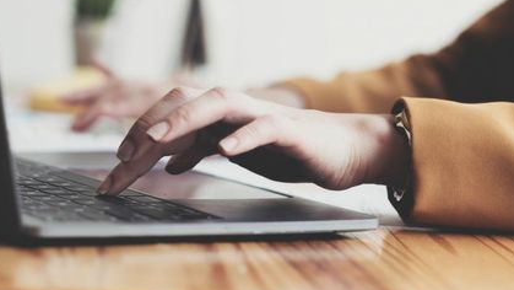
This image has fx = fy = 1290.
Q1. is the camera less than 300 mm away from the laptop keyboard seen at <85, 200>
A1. No.

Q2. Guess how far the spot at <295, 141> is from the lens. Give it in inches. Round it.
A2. Roughly 31 in.

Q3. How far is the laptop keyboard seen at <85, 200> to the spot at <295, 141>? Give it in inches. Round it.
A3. Roughly 5 in.

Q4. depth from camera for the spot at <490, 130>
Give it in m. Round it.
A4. Roughly 0.82 m.

